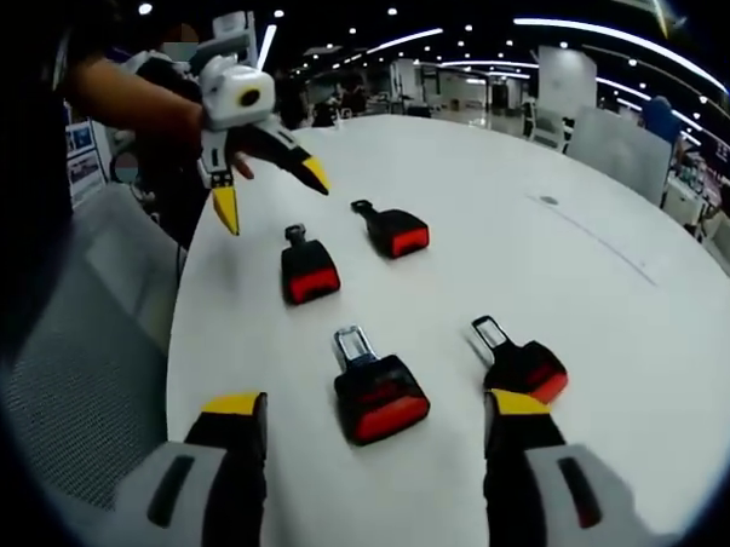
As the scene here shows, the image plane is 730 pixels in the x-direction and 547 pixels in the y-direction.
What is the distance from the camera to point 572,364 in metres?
0.146

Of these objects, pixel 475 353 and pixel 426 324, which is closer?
pixel 475 353

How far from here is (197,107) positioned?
21.7 cm

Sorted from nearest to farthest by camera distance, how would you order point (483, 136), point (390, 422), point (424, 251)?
1. point (390, 422)
2. point (424, 251)
3. point (483, 136)

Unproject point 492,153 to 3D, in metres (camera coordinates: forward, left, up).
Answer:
(0.621, -0.368, 0.354)

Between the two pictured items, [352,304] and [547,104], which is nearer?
[352,304]

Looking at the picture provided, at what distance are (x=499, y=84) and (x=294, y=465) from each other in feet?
21.865

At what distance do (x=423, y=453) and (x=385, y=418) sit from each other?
1.47 inches

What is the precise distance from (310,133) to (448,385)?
132.9cm

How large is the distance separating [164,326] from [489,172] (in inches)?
25.14

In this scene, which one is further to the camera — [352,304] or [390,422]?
[352,304]

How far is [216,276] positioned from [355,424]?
260mm

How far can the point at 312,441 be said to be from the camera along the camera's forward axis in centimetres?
13.7

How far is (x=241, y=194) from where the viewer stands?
20.75 inches

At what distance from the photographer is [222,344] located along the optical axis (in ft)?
0.672

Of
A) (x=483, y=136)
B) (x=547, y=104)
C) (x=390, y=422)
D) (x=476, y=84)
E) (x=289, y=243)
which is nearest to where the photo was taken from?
(x=390, y=422)

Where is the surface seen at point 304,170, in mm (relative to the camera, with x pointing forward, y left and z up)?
(262, 67, 115)

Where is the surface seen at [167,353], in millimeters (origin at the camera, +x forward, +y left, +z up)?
(217, 225, -89)

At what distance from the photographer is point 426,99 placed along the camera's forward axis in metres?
4.967

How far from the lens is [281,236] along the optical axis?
0.341 metres

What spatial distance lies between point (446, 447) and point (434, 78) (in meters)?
6.746

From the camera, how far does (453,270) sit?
249mm

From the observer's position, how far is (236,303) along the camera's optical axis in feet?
0.808
